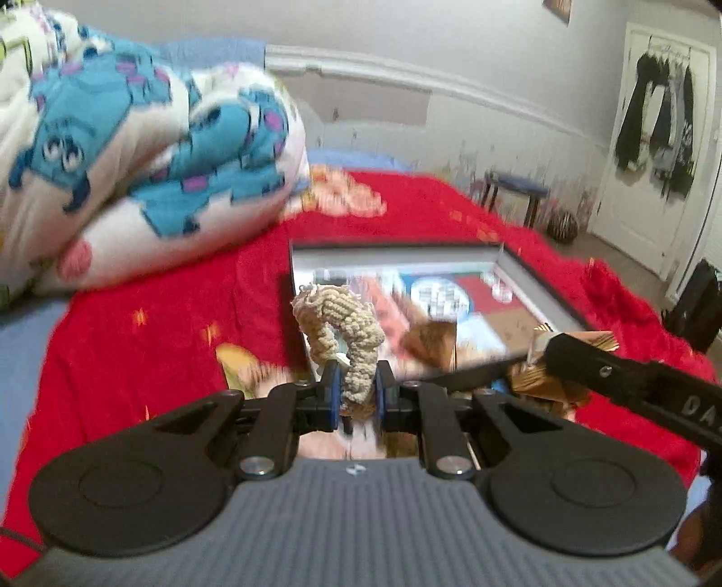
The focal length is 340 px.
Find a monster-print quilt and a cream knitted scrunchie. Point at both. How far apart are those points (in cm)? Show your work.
Monster-print quilt: pixel (136, 165), depth ≈ 34.3 cm
Cream knitted scrunchie: pixel (319, 306), depth ≈ 15.0 cm
Difference across the image ≈ 31.2 cm
Depth difference = 34.3 − 15.0 = 19.3 cm
Distance = √(difference across the image² + depth difference²) = √(31.2² + 19.3²) = 36.7 cm
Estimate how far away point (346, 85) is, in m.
1.125
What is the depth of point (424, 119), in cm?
134.1
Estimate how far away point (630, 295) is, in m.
0.402
